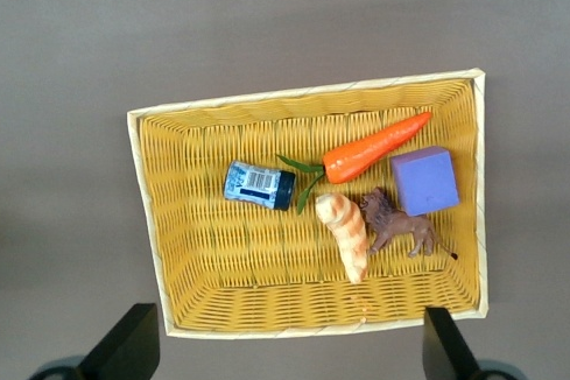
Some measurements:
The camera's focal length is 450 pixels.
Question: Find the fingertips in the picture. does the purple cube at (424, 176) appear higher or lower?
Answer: higher

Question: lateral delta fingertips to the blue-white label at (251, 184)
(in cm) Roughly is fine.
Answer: 7cm to the left

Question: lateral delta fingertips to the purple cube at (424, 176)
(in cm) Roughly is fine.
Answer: 12cm to the right

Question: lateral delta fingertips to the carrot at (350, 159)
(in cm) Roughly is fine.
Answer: 4cm to the right

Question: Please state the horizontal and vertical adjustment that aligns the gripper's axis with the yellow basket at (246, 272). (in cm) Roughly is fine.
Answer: 9cm to the left and 14cm down

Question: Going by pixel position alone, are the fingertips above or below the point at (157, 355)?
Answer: above

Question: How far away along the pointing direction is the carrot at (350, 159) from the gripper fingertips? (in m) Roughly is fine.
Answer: 0.36m

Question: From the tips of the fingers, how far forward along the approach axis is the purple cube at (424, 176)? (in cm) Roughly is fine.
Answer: 33cm

